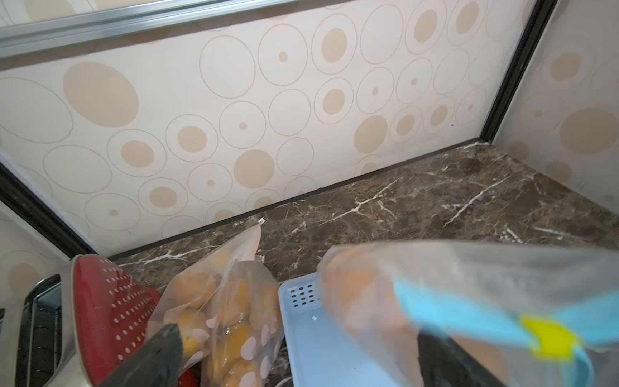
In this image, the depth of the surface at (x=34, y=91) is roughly 14.8 in.
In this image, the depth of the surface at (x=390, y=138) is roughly 28.1 in.
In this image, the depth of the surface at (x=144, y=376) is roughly 2.7 in.
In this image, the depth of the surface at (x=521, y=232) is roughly 20.8 in.
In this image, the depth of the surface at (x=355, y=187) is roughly 26.5 in.
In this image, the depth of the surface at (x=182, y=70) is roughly 17.2 in.
